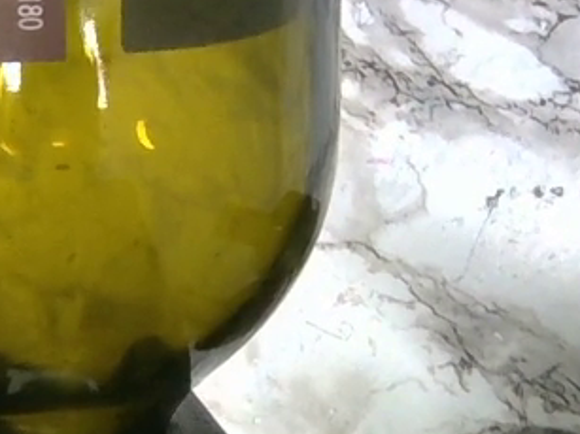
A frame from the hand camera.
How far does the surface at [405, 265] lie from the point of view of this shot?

About 38.1 cm.

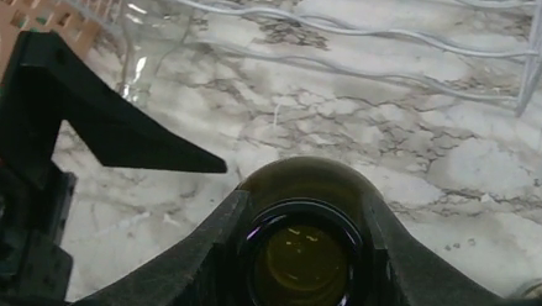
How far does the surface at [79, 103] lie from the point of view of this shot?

About 27.0 cm.

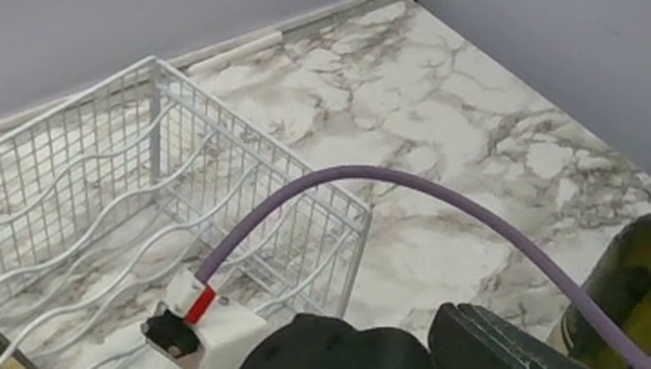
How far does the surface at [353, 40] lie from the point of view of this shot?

About 86.9 cm.

